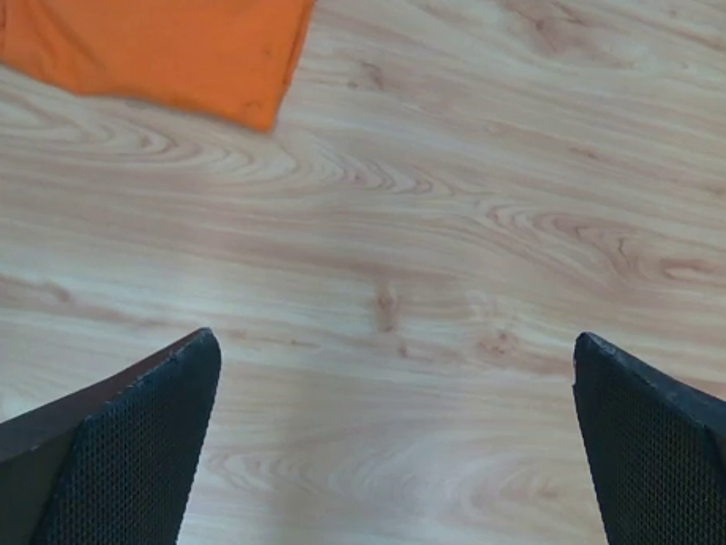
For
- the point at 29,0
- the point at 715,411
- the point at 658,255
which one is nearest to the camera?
the point at 715,411

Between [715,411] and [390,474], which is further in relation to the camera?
[390,474]

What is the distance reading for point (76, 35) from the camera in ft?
1.318

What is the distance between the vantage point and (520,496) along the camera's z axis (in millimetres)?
434

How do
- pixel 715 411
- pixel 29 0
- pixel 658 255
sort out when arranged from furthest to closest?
pixel 658 255
pixel 29 0
pixel 715 411

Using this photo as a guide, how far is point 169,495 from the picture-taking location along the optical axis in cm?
12.0

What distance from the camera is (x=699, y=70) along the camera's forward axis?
21.37 inches

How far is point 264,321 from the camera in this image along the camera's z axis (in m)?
0.421

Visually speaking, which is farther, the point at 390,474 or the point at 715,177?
the point at 715,177

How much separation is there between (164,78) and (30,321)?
0.175 meters

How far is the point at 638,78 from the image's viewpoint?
1.728ft

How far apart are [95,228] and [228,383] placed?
133mm

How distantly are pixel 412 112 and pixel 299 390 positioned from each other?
22.6 centimetres

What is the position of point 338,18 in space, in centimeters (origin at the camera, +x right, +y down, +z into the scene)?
(-1.9, -19.8, 47.7)

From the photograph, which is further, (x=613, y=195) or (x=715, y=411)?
(x=613, y=195)

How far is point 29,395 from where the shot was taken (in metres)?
0.384

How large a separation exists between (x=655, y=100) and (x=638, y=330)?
208mm

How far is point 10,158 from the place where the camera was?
1.340 feet

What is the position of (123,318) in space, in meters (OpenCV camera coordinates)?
(-0.153, 0.029, 0.404)

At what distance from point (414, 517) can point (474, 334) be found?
0.438ft

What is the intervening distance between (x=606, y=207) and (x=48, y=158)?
415 millimetres

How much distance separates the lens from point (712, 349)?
0.489m

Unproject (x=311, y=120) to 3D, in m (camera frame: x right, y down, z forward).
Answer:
(-0.037, -0.112, 0.456)
